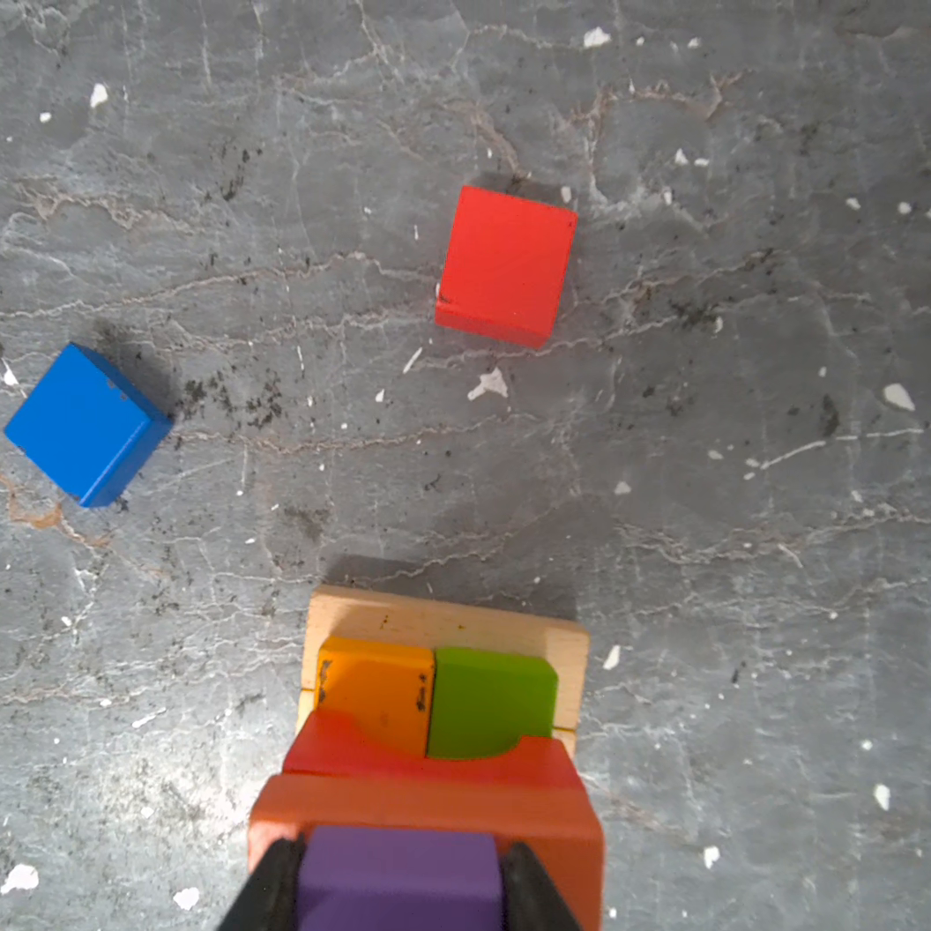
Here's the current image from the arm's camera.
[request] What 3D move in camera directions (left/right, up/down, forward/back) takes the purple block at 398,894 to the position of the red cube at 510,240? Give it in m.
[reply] Right 0.028 meters, then up 0.116 meters, then forward 0.065 meters
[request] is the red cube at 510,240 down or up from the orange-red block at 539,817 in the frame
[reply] Up
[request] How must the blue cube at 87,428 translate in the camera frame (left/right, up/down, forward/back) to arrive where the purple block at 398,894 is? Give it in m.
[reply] Right 0.082 meters, then down 0.073 meters, then back 0.074 meters
